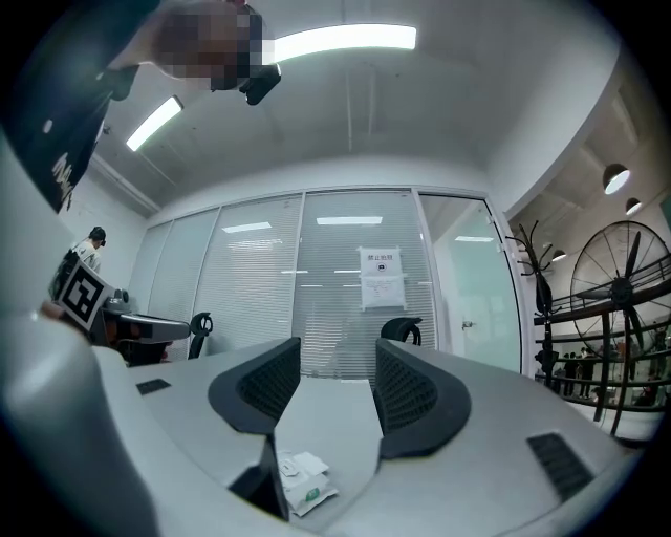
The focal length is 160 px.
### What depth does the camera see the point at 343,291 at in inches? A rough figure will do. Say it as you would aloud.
forty-five inches

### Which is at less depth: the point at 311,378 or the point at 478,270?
the point at 311,378

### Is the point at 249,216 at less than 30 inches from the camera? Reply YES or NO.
NO

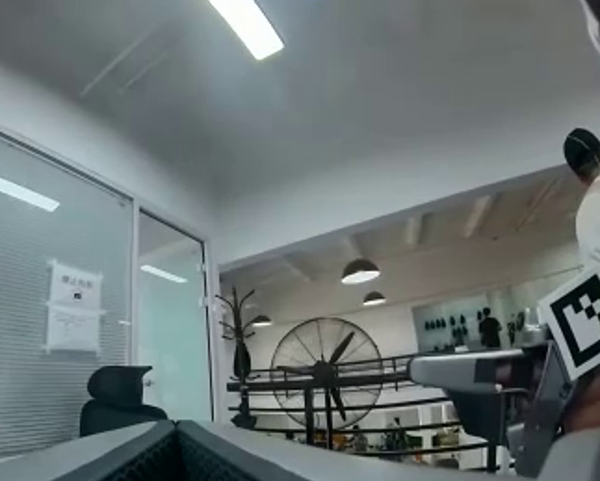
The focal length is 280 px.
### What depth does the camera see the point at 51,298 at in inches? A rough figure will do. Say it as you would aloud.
thirty-seven inches

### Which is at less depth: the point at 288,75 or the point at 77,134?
the point at 77,134

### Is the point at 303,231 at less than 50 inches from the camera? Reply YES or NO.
NO

